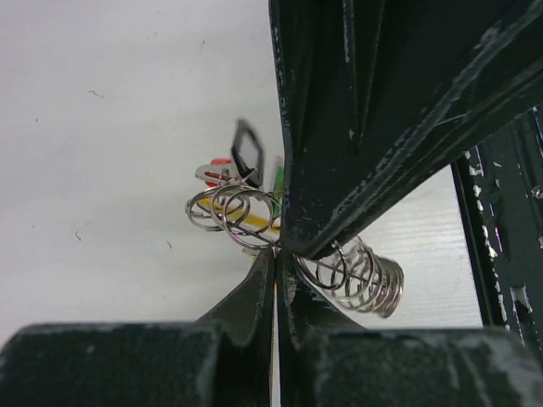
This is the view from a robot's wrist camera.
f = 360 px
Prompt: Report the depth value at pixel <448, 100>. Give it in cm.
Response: 6.5 cm

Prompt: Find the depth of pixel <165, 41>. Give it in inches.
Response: 13.7 in

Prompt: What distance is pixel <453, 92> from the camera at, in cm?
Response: 6.4 cm

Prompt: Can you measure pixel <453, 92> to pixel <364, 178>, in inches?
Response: 1.1 in

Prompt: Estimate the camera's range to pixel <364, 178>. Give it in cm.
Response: 8.4 cm

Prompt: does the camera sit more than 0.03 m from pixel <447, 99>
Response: yes

